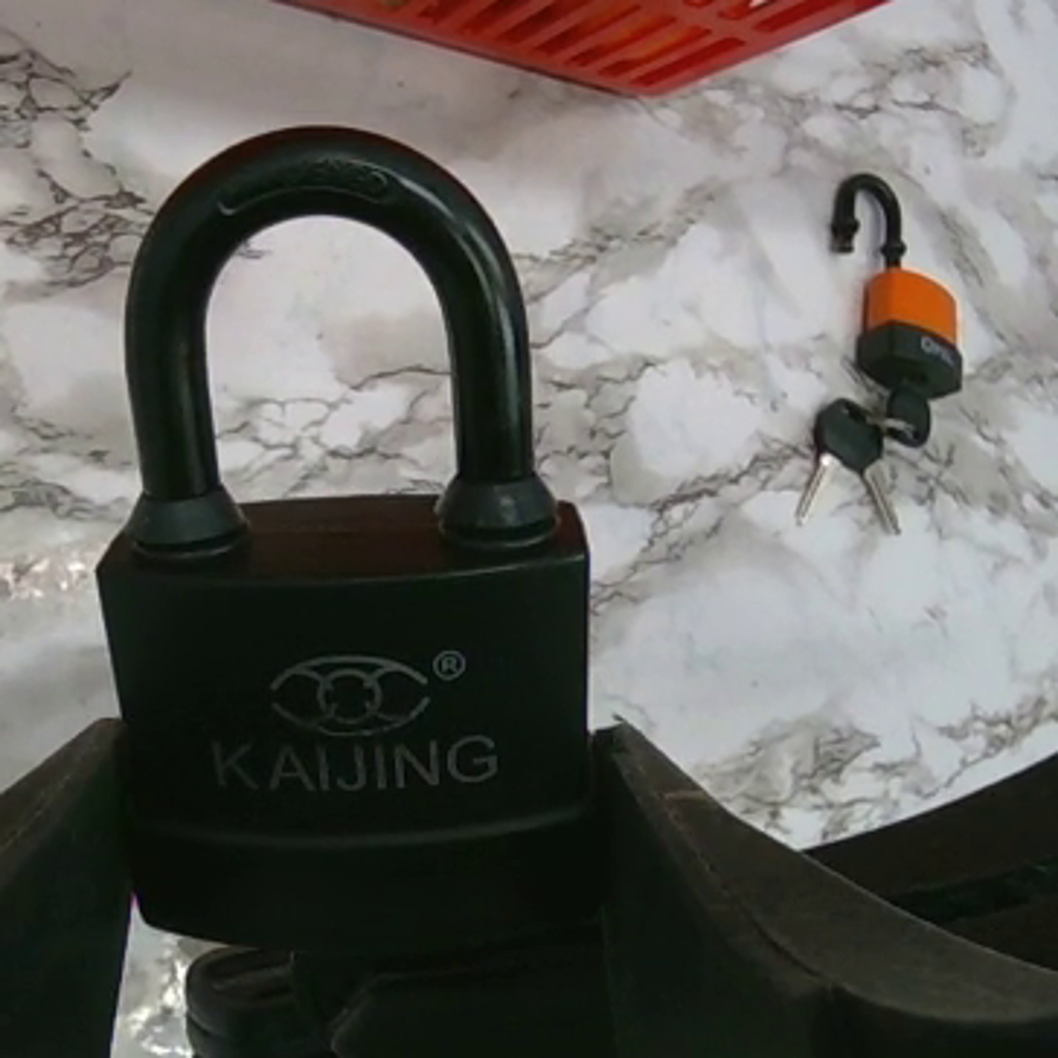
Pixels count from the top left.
Which edge of the image, left or right, should be trimmed inward to remove the silver key blade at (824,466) while keeping the shackle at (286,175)? Answer: Right.
If this photo were flipped left to right, which half would the silver key blade appear in, left or right? Answer: Left.
